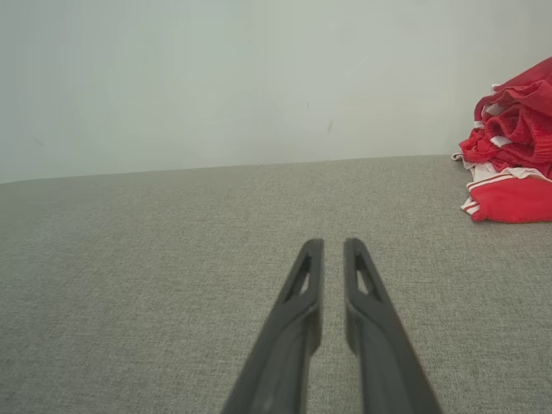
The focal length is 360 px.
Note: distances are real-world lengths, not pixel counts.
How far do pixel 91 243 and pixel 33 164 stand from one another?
539 mm

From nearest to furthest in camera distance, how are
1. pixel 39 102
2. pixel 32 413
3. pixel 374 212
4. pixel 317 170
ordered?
pixel 32 413 → pixel 374 212 → pixel 317 170 → pixel 39 102

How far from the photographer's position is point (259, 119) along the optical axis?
61.2 cm

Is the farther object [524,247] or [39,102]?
[39,102]

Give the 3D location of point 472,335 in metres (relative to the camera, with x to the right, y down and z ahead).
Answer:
(0.106, 0.069, 0.173)

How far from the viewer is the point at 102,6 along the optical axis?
596 millimetres

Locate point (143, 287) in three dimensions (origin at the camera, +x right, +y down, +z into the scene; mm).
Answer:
(-88, 55, 259)

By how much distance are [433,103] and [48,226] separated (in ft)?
1.647

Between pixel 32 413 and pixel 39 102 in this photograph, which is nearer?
pixel 32 413

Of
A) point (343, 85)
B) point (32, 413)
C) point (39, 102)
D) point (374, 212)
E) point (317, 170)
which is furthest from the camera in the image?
point (39, 102)

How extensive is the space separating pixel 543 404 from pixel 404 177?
252mm

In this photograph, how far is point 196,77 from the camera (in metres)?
0.607

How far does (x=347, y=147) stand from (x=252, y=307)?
0.424 m

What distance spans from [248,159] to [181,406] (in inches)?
19.81

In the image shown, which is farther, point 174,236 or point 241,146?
point 241,146

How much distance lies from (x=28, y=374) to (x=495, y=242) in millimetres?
303

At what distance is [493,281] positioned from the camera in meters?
0.203

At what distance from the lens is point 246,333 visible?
20.6 cm

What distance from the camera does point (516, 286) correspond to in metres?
0.195

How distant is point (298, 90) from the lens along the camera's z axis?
22.65 inches

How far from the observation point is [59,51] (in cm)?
64.4

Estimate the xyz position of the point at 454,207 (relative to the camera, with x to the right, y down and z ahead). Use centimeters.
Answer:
(15.1, -0.1, 28.4)

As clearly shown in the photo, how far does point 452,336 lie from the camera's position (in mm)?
176
